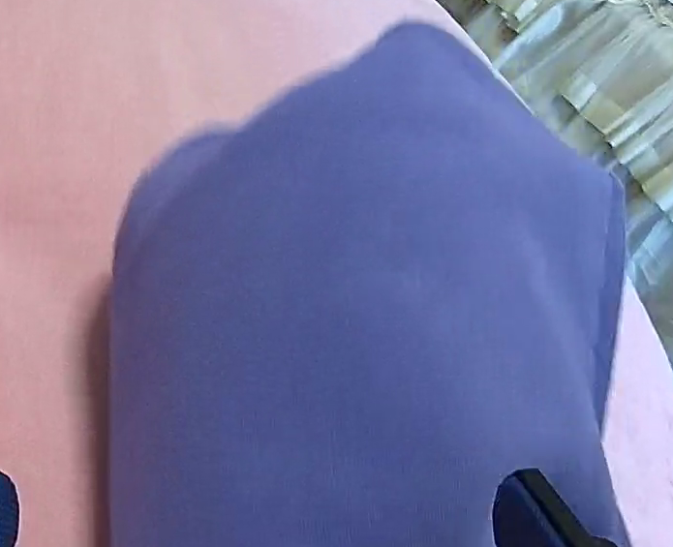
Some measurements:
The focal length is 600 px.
Prompt: What distance is the spot at pixel (40,380) from the camera at?
A: 20.1 cm
B: 11.9 cm
Response: A

Prompt: What's nearer the camera in this picture, the spot at pixel (383,290) or the spot at pixel (475,24)?
A: the spot at pixel (383,290)
B: the spot at pixel (475,24)
Response: A

Prompt: I need to know if the spot at pixel (557,114) is closer than 53 cm to the camera.
A: No
B: Yes
Response: A

